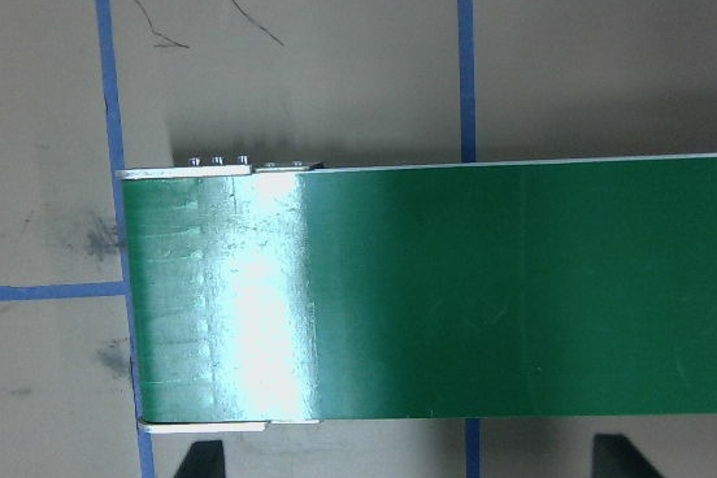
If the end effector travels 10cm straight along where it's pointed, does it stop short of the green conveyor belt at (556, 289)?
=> Yep.
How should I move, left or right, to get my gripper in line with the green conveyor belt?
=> right
